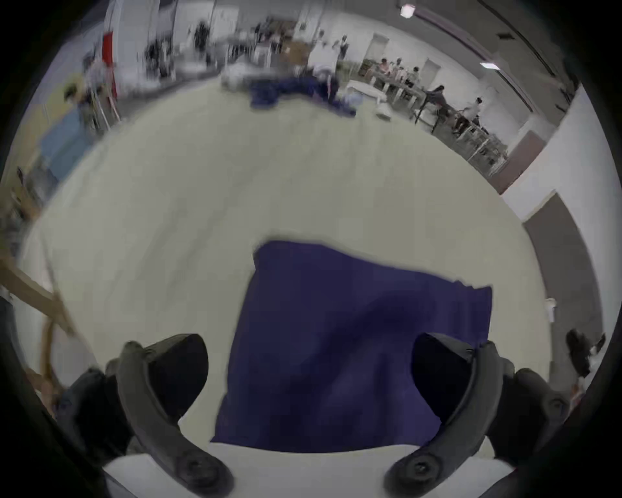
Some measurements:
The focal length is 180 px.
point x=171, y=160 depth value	10 in
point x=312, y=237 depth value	9 in
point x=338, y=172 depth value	12 in
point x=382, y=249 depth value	10 in
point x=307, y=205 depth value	10 in
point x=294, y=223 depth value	9 in
